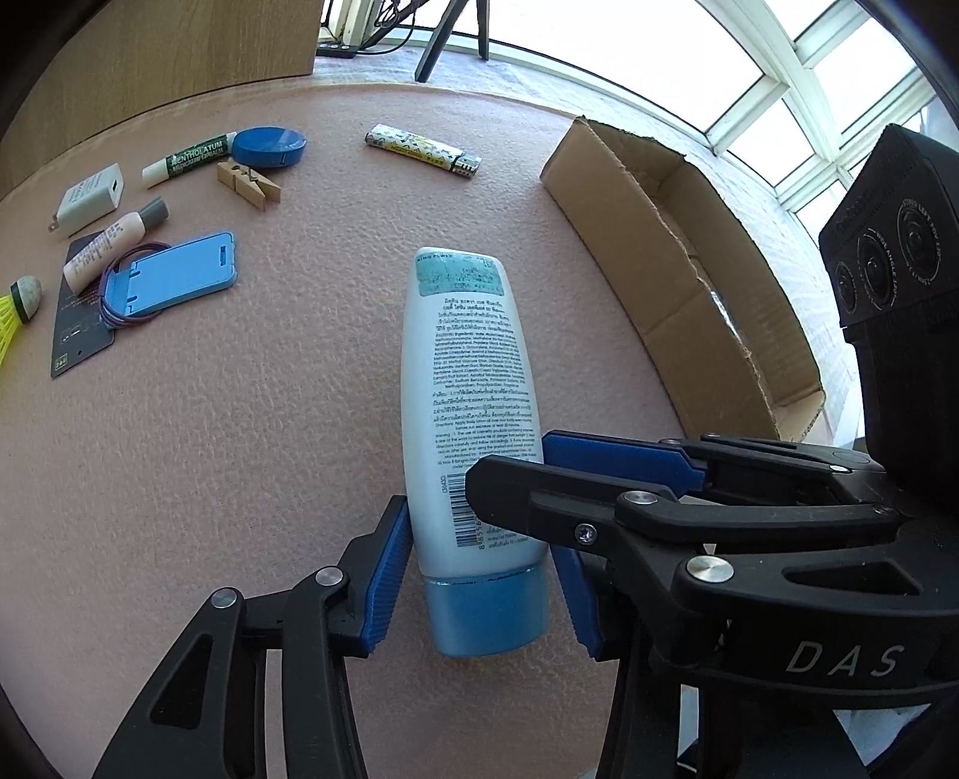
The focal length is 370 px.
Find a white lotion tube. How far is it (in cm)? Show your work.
Location: (468, 384)
Endpoints: (402, 455), (542, 446)
Span in pixels = √((542 - 402)² + (455 - 446)²) = 140 px
True span ≈ 4.5 cm
Depth = focal length · true span / span in pixels = 370 · 4.5 / 140 = 11.9 cm
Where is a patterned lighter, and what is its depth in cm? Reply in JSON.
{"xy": [423, 151], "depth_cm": 22.8}
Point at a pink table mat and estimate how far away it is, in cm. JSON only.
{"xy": [240, 450], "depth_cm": 13.7}
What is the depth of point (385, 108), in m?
0.251
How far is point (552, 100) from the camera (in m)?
0.395
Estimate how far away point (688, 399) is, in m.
0.229
